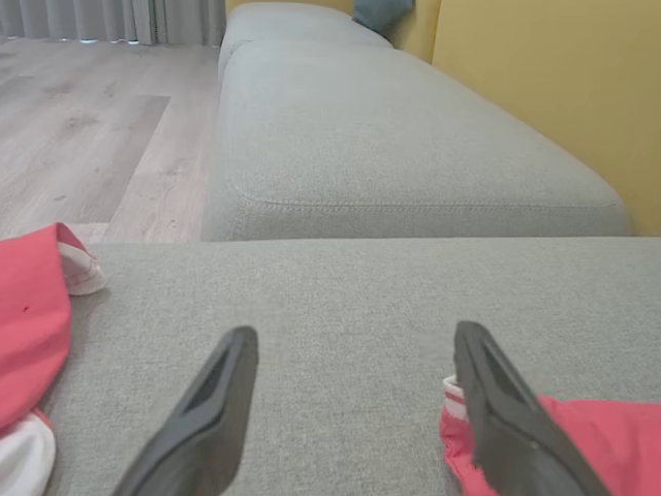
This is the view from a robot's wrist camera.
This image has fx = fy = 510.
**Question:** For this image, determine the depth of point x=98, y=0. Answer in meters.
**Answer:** 3.319 m

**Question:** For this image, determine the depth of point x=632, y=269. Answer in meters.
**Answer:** 0.403 m

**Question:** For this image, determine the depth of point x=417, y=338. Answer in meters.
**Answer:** 0.299 m

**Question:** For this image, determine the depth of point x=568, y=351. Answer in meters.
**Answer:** 0.293 m

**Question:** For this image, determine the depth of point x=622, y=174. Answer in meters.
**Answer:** 0.738 m

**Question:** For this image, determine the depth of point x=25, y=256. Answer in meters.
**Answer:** 0.296 m

